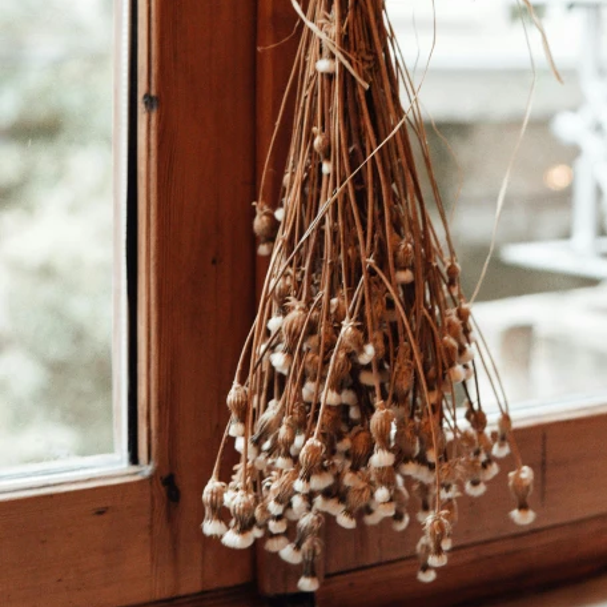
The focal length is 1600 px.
Question: Compute the depth of the dried acorn-like pod @ 522,495 in camera coordinates.
A: 632 millimeters
B: 1190 millimeters
Answer: A

Question: The spot at 89,321 closer than 300 millimeters to the lens?
A: No
B: Yes
Answer: A

Question: Not the pixel distance, the real one: how far is the spot at 33,187 from the dried acorn-like pod @ 522,495?
A: 416 millimeters
B: 1287 millimeters
C: 732 millimeters
D: 237 millimeters
Answer: D

Question: how about the spot at 53,457, is it farther than 1000 millimeters from the camera
A: Yes
B: No
Answer: B

